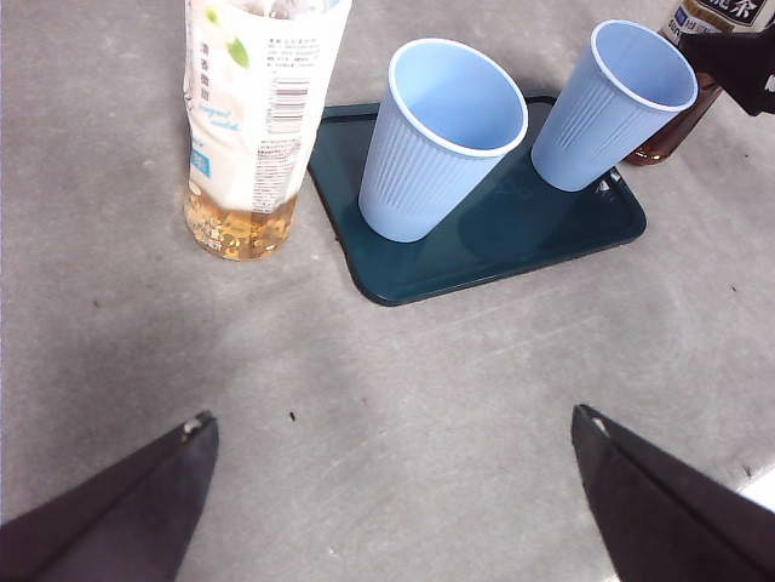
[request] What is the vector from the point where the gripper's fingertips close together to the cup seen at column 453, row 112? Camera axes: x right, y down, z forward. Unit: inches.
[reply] 1.4, -5.7, 9.0
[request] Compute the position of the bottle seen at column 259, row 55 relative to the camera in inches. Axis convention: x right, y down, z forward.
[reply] -2.1, -3.6, 8.4
